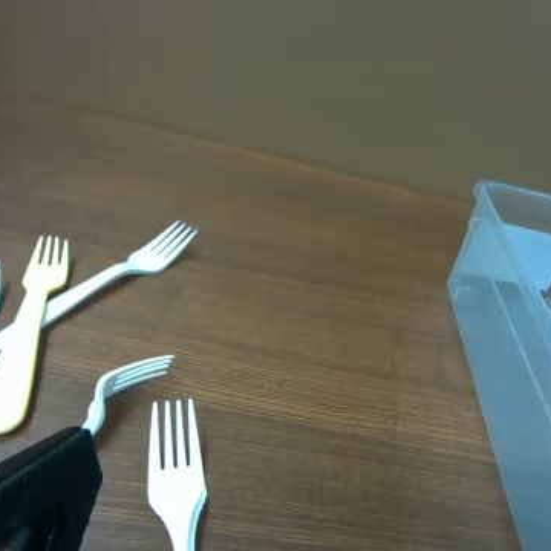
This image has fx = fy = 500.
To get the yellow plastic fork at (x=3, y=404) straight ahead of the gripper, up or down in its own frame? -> Down
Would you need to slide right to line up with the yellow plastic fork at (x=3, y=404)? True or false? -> False
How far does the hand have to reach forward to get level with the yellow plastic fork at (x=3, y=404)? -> Approximately 0.124 m
